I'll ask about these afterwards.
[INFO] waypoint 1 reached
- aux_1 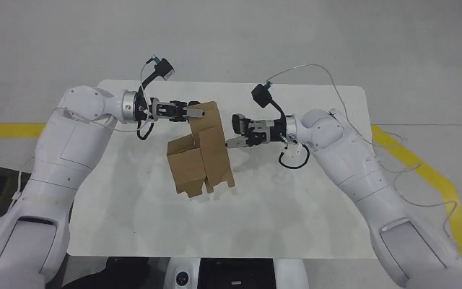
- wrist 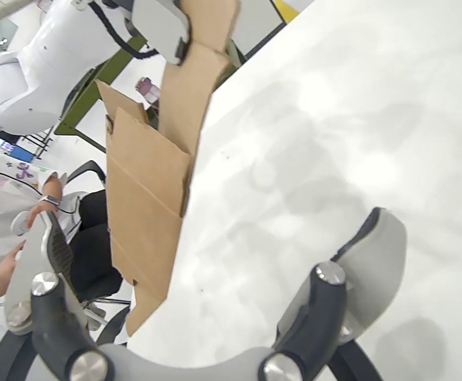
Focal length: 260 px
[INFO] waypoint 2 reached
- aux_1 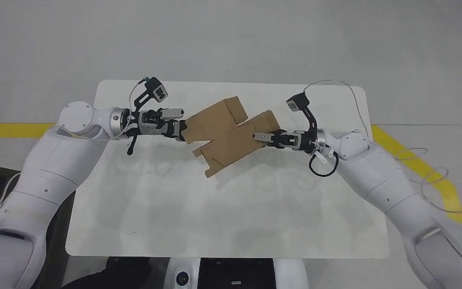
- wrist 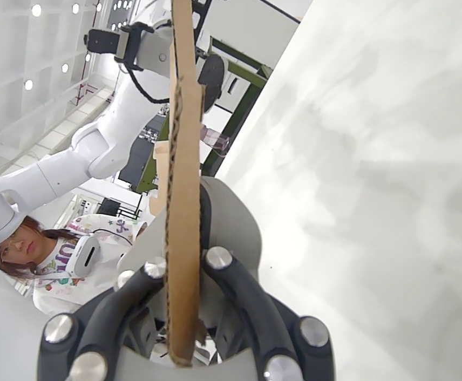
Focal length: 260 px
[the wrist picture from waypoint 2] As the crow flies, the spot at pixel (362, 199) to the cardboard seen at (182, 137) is 23.1 centimetres.
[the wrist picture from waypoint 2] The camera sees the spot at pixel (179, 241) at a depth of 7.9 centimetres.
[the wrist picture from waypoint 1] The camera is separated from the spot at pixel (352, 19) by 38.6 centimetres.
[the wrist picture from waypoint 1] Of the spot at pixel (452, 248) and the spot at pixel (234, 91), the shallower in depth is the spot at pixel (452, 248).
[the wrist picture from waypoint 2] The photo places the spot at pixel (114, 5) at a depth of 574.6 centimetres.
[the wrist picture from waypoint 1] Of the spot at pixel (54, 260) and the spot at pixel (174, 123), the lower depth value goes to the spot at pixel (54, 260).
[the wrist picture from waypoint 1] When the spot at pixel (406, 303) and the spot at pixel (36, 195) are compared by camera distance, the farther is the spot at pixel (36, 195).
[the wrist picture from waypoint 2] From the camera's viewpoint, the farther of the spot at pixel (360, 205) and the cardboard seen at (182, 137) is the spot at pixel (360, 205).
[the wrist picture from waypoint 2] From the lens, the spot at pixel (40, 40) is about 463.8 centimetres away.
